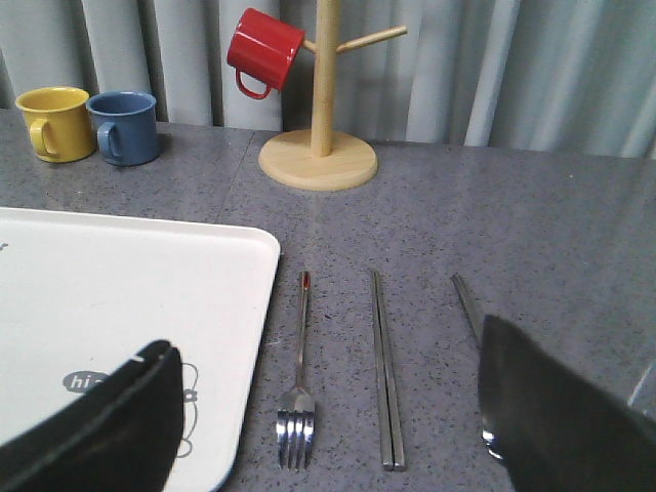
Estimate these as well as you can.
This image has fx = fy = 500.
Operator: If the image were rotated a full 360 degrees, which side would the tray @ column 96, row 286 be on, left or right?
Robot: Left.
Operator: Starting from the centre of the picture, which direction leads away from the tray @ column 96, row 286, right or left?
Robot: Right.
